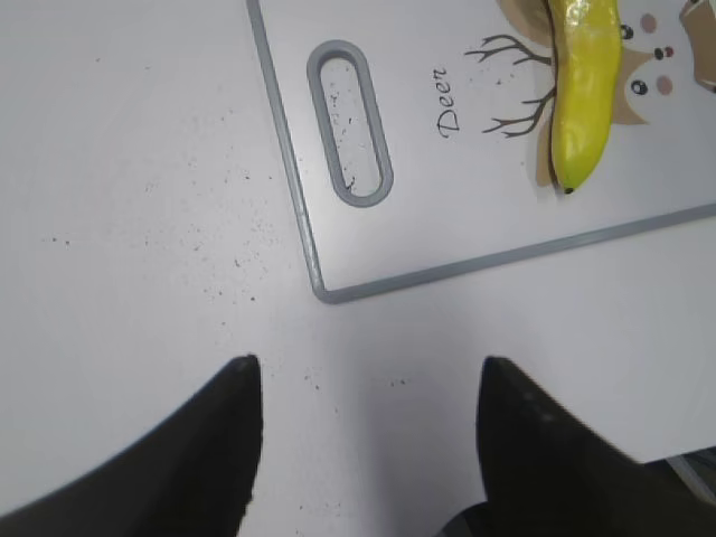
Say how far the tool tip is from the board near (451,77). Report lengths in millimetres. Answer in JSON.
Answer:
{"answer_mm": 284}
